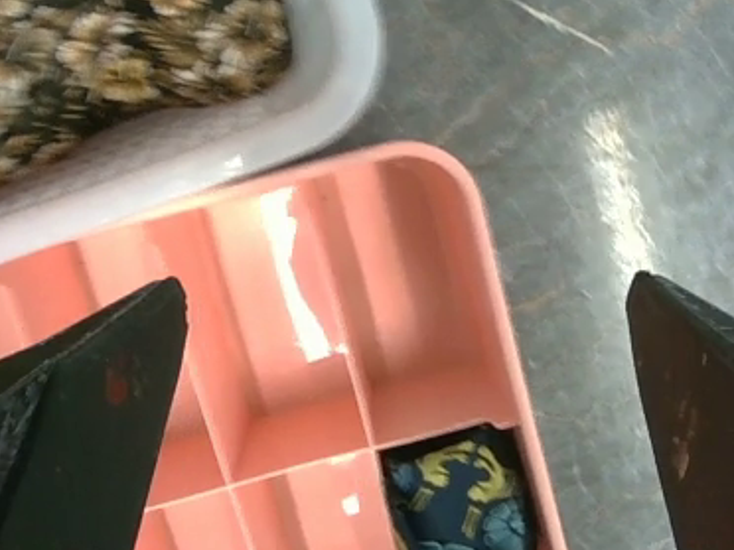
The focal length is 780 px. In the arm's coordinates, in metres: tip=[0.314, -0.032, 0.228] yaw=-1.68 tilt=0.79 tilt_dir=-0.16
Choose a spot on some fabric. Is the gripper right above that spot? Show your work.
Fabric: at (462, 509)
Where the gripper would land: (387, 196)
Gap right in the image: about 0.029 m
Gap up in the image: about -0.121 m
Image right, in the arm's axes = (cos(yaw), sin(yaw)) = (cos(-1.68), sin(-1.68)) = (-0.109, -0.994)
Image up, in the arm's axes = (-sin(yaw), cos(yaw)) = (0.994, -0.109)
Move = gap right * image right + gap up * image up = 0.029 * (-0.109, -0.994) + (-0.121) * (0.994, -0.109) = (-0.123, -0.016) m
New position = tip + move = (0.314, -0.032) + (-0.123, -0.016) = (0.191, -0.048) m
Distance to move = sqrt((-0.123)^2 + (-0.016)^2) = 0.124 m
Lined up (within 0.02 m)? 0.124 >= 0.02, so no
